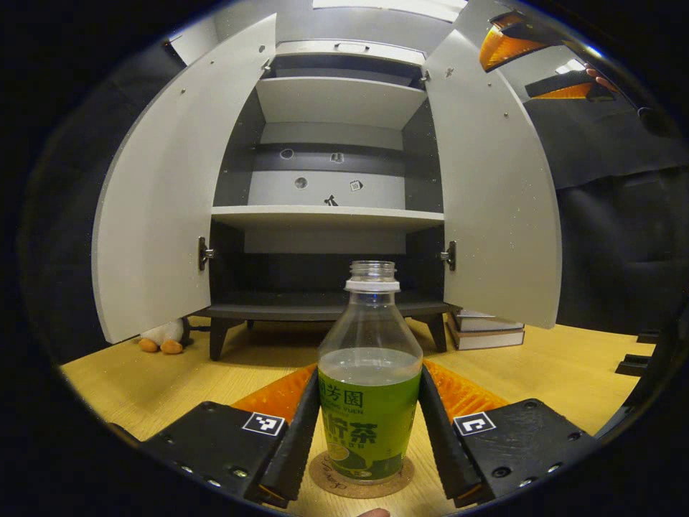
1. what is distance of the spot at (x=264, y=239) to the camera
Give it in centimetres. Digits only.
59.1
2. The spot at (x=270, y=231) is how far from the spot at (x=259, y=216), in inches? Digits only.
8.0
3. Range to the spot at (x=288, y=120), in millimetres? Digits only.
616
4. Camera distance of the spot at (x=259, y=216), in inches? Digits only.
15.2
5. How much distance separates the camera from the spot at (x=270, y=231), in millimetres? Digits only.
584
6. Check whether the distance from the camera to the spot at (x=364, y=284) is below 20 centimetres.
Yes.
